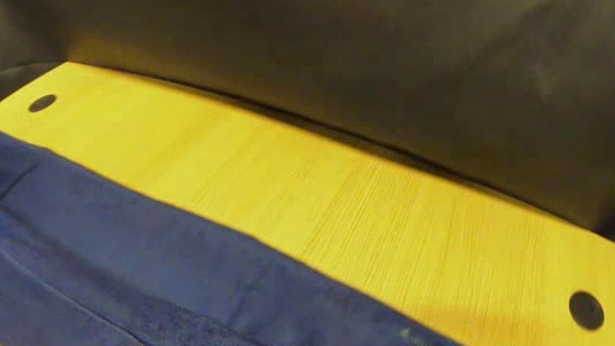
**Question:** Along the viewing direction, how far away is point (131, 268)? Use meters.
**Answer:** 0.272 m

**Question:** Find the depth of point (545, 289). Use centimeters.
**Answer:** 27.7 cm

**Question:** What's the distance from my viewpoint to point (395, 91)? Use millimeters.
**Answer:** 329 mm

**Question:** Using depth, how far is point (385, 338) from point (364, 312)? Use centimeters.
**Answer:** 2.8 cm

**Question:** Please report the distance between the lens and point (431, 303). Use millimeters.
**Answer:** 266 mm

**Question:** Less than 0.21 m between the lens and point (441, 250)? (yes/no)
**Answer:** no

